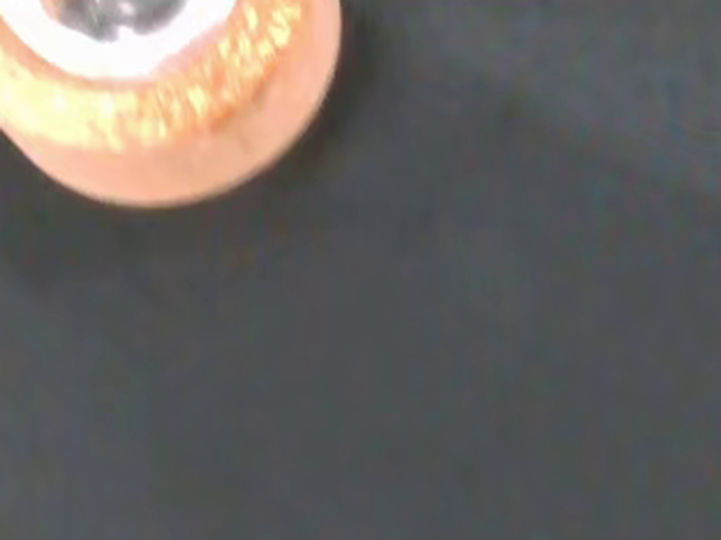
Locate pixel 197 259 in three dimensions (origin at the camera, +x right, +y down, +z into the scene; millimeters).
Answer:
(-34, -2, 300)

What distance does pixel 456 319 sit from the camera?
288mm

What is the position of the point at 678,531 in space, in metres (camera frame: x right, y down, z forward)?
(0.062, 0.051, 0.269)

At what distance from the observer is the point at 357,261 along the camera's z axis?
11.61 inches

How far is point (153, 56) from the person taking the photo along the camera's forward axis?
0.277m

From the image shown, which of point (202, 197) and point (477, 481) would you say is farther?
point (202, 197)

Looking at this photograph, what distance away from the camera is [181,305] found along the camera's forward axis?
0.297 m

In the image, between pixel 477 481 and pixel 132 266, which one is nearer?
pixel 477 481

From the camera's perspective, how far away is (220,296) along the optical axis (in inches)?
11.67

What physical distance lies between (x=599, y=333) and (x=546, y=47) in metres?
0.064

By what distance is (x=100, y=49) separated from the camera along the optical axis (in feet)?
0.907

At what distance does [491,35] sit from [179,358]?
0.096m

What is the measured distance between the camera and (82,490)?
0.943 ft

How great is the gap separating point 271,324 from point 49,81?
0.211 feet

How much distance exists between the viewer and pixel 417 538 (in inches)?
10.83

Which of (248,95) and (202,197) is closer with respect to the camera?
(248,95)

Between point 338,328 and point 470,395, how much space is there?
0.031 m

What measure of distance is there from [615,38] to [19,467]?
154 mm

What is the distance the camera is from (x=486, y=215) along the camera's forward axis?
294 millimetres

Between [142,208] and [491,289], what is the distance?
7.7cm

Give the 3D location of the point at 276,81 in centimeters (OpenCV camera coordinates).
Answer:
(-1.7, -3.7, 28.4)
